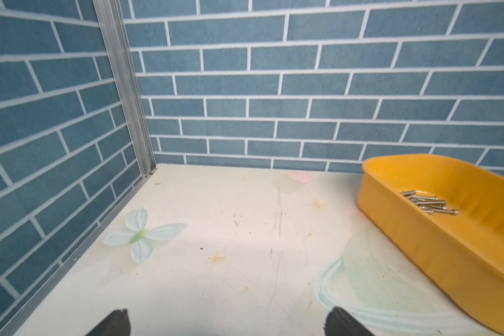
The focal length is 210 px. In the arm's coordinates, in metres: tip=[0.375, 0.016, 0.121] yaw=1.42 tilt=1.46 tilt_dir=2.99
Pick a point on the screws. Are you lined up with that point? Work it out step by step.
Screws: at (427, 203)
Spot straight below the gripper: below the image
Gap right in the image: about 0.325 m
Gap up in the image: about 0.219 m
Image right, in the arm's axes = (cos(yaw), sin(yaw)) = (cos(1.42), sin(1.42)) = (0.150, 0.989)
Image up, in the arm's axes = (-sin(yaw), cos(yaw)) = (-0.989, 0.150)
Move = gap right * image right + gap up * image up = 0.325 * (0.150, 0.989) + 0.219 * (-0.989, 0.150) = (-0.168, 0.354) m
Goal = tip + move = (0.375, 0.016) + (-0.168, 0.354) = (0.207, 0.370) m
Distance to move = sqrt((-0.168)^2 + 0.354^2) = 0.392 m
Lined up (within 0.02 m)? 0.392 >= 0.02, so no
